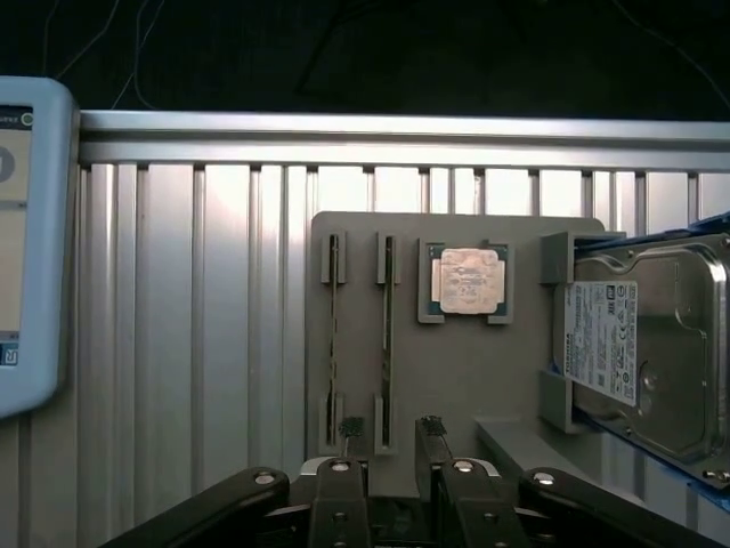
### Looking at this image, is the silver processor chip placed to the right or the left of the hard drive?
left

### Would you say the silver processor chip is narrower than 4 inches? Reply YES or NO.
YES

